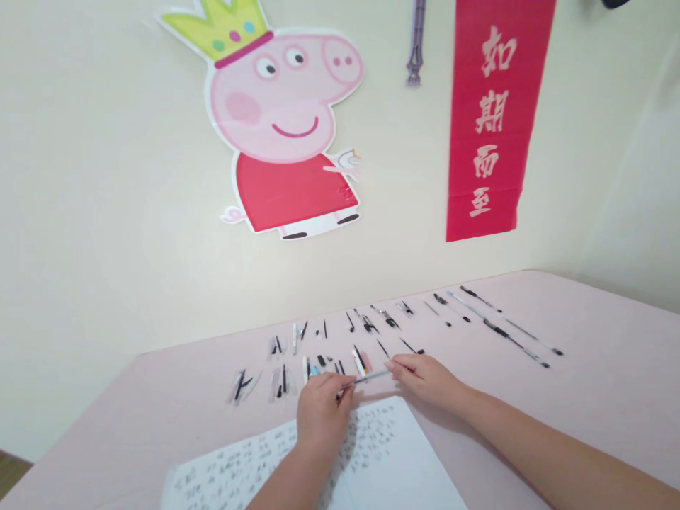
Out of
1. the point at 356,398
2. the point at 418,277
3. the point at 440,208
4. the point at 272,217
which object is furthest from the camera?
the point at 418,277

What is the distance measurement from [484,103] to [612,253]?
70.5 cm

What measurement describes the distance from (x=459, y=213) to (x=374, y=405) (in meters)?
0.571

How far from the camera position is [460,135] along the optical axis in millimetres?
479

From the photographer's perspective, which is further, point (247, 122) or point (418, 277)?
point (418, 277)

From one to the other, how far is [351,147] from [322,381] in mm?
552

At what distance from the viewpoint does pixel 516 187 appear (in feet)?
1.865

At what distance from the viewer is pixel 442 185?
0.524 meters

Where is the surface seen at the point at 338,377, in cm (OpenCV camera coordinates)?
(-0.3, 25.7, 34.7)

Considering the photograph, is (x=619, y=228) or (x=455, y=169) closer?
(x=455, y=169)

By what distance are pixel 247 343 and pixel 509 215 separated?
2.703ft

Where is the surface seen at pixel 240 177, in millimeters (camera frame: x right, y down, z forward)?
(-187, -194, 426)

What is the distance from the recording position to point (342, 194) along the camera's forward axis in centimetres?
47.7

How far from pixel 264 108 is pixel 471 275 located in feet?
2.425

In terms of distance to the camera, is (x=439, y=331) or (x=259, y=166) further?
(x=439, y=331)

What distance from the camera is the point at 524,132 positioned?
1.642ft

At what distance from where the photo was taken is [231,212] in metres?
0.452

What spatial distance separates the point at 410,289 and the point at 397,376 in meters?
0.365

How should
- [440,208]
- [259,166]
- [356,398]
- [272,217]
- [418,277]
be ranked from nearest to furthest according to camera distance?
[356,398] < [259,166] < [272,217] < [440,208] < [418,277]

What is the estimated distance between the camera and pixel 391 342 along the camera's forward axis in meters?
0.488

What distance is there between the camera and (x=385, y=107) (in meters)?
0.423

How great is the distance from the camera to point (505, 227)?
623 mm

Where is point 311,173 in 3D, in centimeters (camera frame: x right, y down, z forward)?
(-5.6, -21.3, 44.2)
